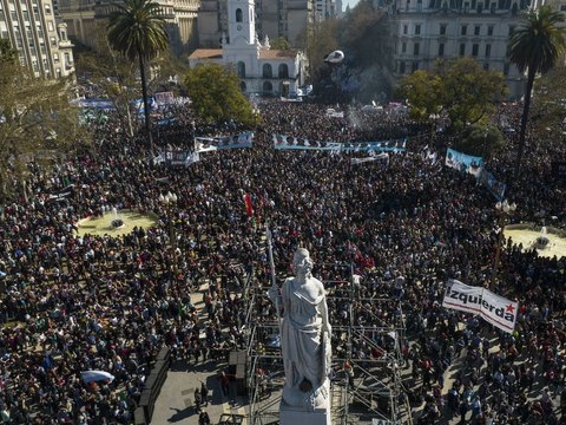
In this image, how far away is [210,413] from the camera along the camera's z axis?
1812 centimetres

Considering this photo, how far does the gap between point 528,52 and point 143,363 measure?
113 feet

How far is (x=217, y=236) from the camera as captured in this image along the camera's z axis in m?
29.0

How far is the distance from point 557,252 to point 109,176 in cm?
3270

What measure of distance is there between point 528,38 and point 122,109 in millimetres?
41172

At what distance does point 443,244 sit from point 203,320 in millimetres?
13349

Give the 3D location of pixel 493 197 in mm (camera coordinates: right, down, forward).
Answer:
(14527, -1014, 33526)

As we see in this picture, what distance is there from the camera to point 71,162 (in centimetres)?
4443

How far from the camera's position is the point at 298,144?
43.2 m

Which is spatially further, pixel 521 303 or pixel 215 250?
pixel 215 250

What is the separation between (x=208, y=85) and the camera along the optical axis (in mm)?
55263

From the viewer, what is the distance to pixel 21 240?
94.2 feet

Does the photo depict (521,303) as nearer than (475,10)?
Yes

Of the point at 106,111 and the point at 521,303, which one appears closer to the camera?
the point at 521,303

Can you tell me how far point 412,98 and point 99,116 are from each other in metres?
36.1

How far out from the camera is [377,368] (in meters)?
19.5

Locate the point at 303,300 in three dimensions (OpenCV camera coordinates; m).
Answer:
(0.40, 1.68, 9.41)

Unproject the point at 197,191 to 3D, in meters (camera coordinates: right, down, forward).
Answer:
(-6.06, -1.47, 35.47)

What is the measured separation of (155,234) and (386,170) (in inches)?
739

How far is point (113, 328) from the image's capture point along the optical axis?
20488 mm

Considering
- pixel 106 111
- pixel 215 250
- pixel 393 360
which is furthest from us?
pixel 106 111

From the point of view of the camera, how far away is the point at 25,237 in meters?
29.6

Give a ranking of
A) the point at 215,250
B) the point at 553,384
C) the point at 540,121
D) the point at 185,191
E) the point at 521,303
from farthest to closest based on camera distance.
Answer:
the point at 540,121, the point at 185,191, the point at 215,250, the point at 521,303, the point at 553,384
